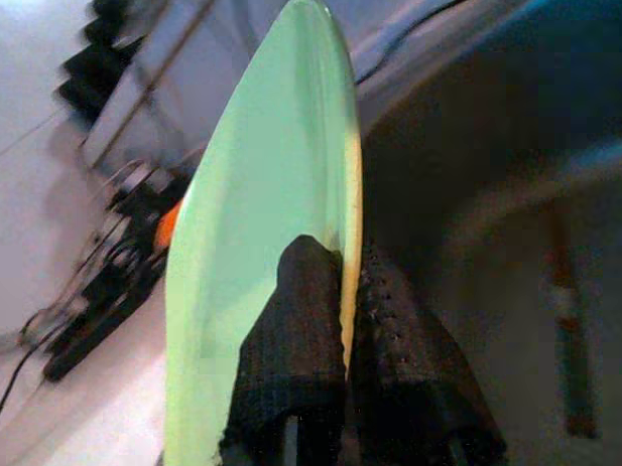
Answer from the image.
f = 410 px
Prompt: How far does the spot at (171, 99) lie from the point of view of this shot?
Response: 63.0 cm

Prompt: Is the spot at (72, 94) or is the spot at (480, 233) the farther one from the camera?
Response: The spot at (72, 94)

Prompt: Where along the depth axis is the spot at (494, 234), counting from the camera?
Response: 40.2 cm

